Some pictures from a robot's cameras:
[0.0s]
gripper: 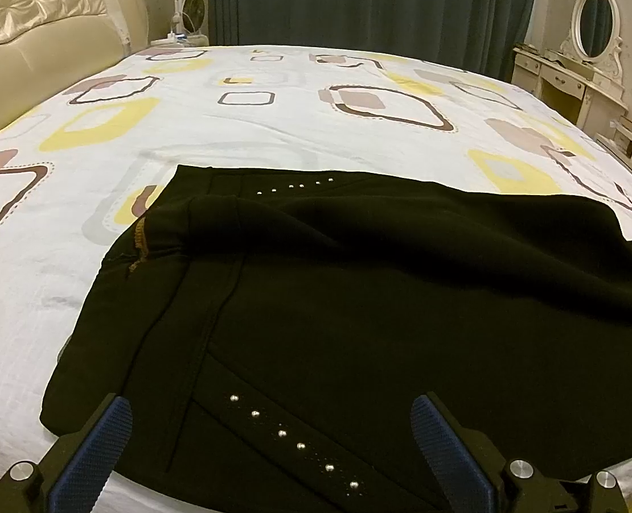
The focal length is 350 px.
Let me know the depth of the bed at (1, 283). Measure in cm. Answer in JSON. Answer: {"value_cm": 23.1}
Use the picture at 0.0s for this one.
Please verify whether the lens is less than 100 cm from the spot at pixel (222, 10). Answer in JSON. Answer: {"value": false}
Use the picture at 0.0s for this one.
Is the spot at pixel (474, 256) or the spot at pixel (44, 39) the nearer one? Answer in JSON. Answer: {"value": "spot at pixel (474, 256)"}
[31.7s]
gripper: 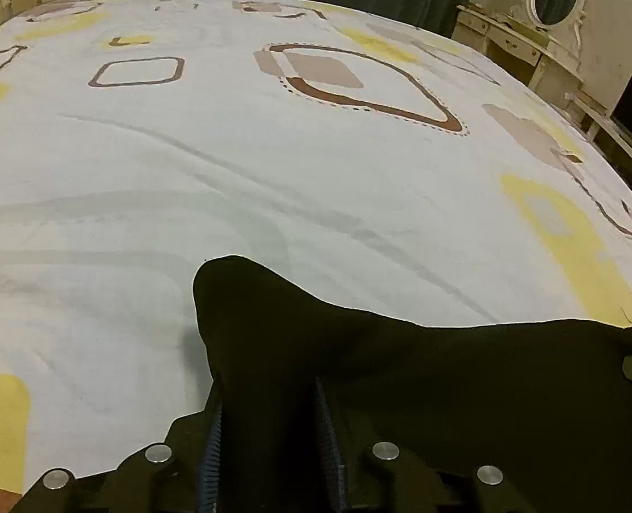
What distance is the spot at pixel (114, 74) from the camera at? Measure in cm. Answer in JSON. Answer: {"value_cm": 31.9}
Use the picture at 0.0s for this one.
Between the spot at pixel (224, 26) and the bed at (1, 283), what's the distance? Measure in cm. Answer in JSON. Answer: {"value_cm": 289.4}
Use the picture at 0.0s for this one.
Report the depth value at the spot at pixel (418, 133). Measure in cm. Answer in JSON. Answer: {"value_cm": 54.8}
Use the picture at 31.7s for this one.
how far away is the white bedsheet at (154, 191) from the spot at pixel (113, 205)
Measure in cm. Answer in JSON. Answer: {"value_cm": 2.8}
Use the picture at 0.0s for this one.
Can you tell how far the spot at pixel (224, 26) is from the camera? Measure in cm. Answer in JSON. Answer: {"value_cm": 234.9}
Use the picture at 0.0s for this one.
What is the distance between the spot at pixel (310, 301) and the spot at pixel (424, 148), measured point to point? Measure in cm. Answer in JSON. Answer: {"value_cm": 36.8}
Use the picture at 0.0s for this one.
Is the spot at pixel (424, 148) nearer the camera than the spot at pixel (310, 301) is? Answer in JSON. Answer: {"value": false}
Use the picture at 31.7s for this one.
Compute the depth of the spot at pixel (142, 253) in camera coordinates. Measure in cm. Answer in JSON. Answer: {"value_cm": 16.7}
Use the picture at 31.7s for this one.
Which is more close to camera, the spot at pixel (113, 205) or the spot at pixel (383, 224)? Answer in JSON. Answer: {"value": "spot at pixel (113, 205)"}
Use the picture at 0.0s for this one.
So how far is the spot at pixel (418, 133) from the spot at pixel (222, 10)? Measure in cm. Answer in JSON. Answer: {"value_cm": 264.6}
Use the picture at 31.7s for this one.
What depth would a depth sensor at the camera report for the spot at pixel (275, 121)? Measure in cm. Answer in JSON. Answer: {"value_cm": 28.8}
